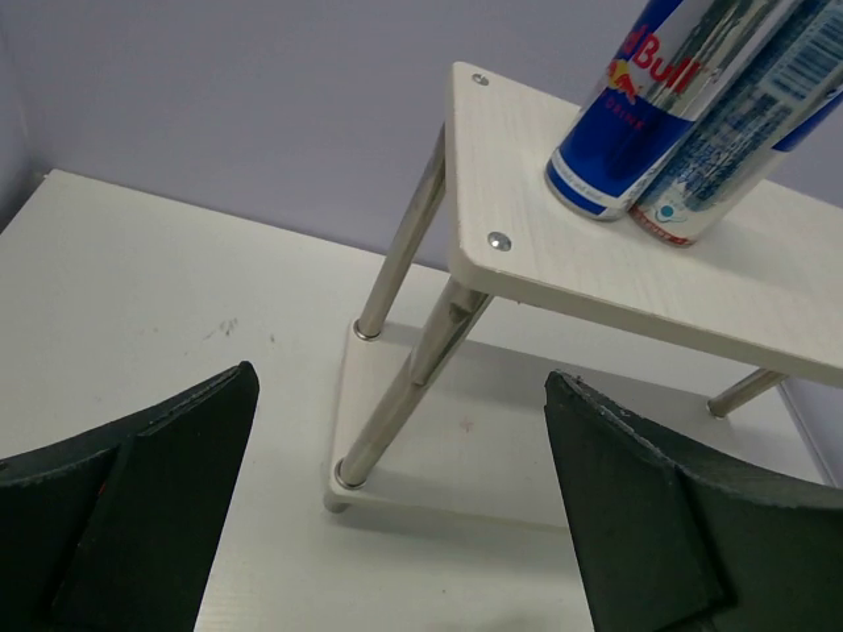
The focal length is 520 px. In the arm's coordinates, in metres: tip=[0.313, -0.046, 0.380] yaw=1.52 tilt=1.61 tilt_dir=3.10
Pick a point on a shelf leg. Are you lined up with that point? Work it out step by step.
Shelf leg: pixel (461, 306)
Where the gripper would land if lowered straight down: (251, 627)
Gap right in the picture ≈ 0.048 m
Gap up in the picture ≈ 0.095 m
Picture right, in the arm's axes = (cos(yaw), sin(yaw)) = (cos(1.52), sin(1.52)) = (0.051, 0.999)
Picture up, in the arm's axes = (-sin(yaw), cos(yaw)) = (-0.999, 0.051)
Move = gap right · picture right + gap up · picture up = 0.048 · (0.051, 0.999) + 0.095 · (-0.999, 0.051) = (-0.092, 0.053) m
Goal = tip + move = (0.313, -0.046) + (-0.092, 0.053) = (0.221, 0.007) m
Distance to move = √((-0.092)² + 0.053²) = 0.106 m
Lined up (within 0.02 m)? 0.106 ≥ 0.02, so no
